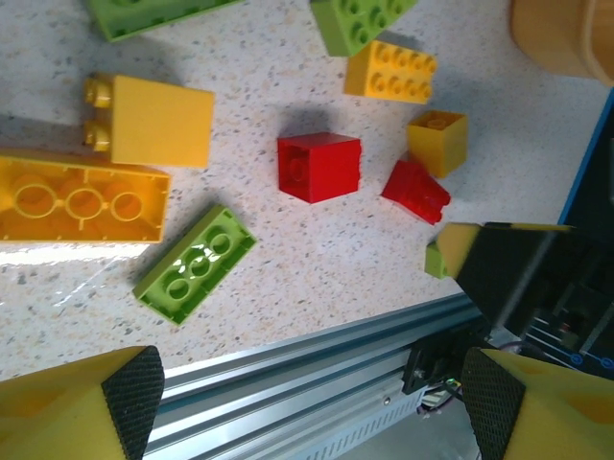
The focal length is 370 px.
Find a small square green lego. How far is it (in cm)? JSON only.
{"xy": [434, 261], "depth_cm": 36.5}
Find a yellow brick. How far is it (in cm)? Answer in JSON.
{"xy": [390, 72], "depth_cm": 22.9}
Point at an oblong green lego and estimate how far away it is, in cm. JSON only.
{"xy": [122, 19], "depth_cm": 14.1}
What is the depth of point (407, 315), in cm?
39.0
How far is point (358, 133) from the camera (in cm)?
25.6
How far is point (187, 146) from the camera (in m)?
0.153
